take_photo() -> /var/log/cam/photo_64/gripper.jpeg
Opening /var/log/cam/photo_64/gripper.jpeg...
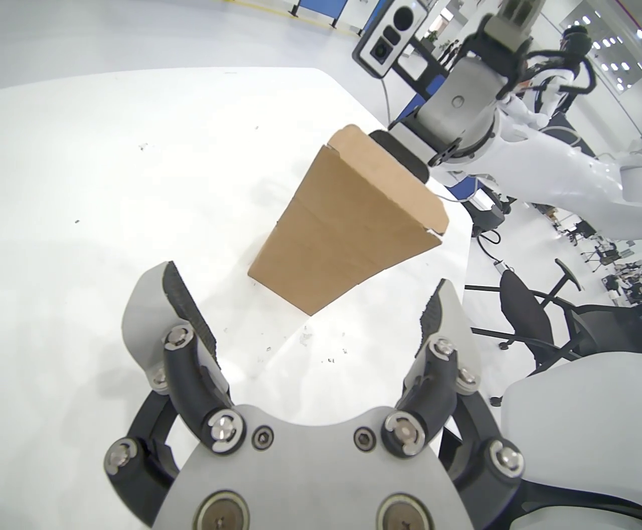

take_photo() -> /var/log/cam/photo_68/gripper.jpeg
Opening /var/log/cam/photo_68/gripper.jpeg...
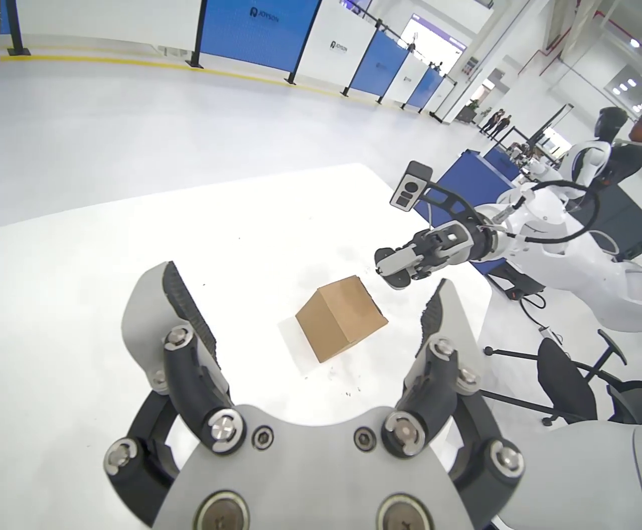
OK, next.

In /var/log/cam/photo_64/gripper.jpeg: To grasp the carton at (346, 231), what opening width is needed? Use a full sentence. Measured across, the carton at (346, 231) comes to 0.078 m.
